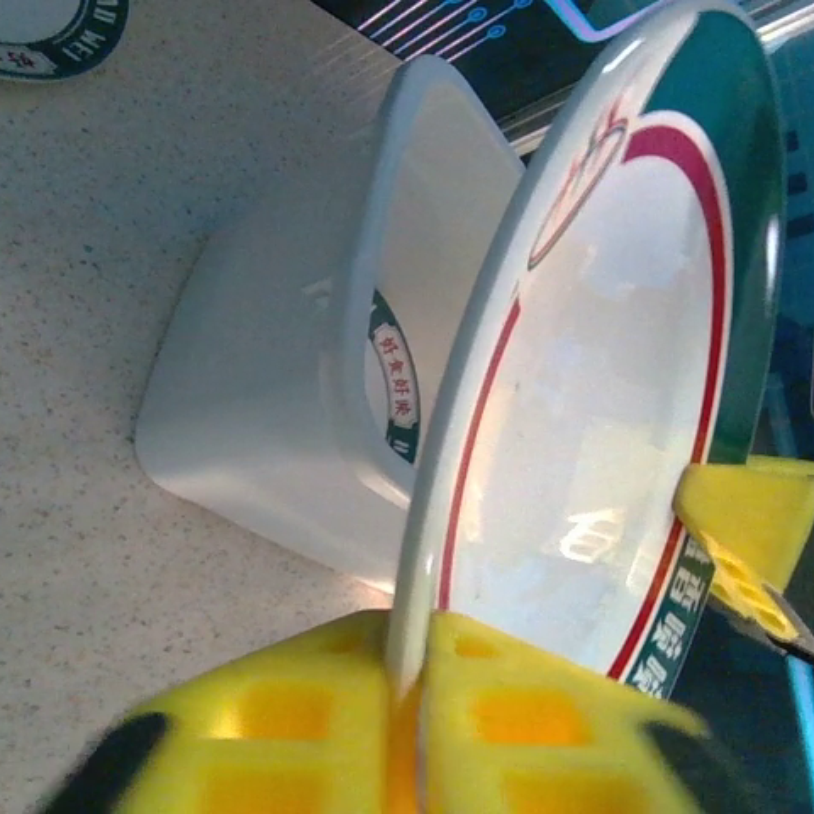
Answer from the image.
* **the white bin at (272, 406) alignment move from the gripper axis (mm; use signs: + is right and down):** [-54, 49]
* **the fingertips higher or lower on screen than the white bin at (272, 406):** lower
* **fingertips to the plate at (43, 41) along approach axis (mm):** 321
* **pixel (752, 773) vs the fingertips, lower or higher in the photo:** lower
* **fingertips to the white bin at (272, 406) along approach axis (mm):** 170
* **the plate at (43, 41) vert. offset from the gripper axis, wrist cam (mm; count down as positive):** -88
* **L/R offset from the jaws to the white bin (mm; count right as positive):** -54
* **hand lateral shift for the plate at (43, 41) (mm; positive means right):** -192
